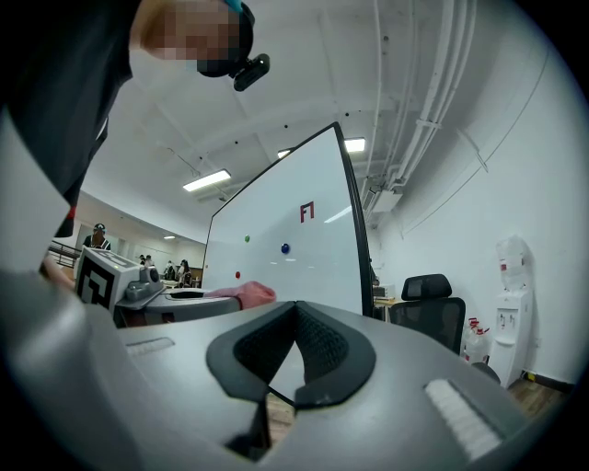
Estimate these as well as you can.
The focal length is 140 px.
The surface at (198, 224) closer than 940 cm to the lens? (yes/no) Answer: yes
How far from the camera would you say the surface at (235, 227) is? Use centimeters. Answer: Looks like 71.2 cm.
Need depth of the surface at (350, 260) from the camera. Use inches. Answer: It's about 10.2 in away.
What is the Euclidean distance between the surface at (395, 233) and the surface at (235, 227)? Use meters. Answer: Best guess: 5.088 m.
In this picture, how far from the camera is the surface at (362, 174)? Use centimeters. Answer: Close to 343.5 cm.
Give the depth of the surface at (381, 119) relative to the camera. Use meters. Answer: 2.035 m or so.
